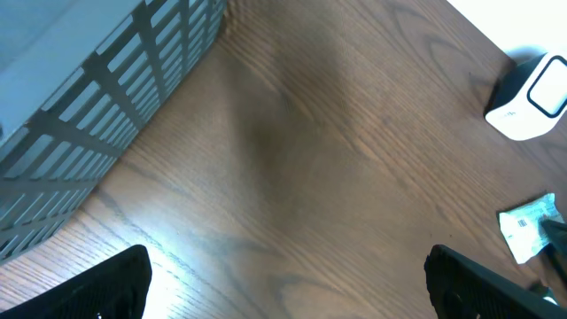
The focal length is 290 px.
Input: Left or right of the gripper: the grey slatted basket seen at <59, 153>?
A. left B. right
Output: A.
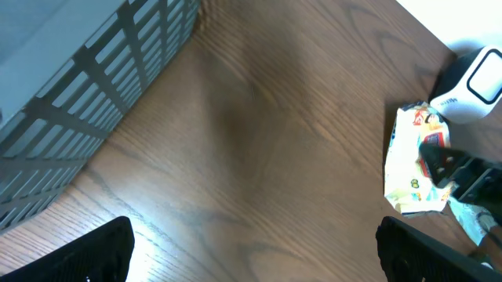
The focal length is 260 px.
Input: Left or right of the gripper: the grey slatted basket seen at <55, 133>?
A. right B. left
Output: B.
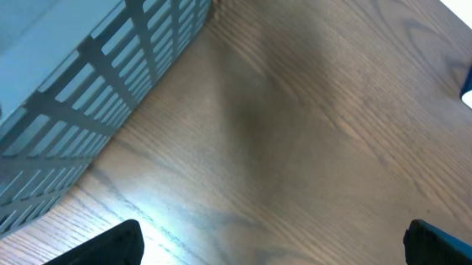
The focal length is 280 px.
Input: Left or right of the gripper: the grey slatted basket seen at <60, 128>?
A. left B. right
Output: A.
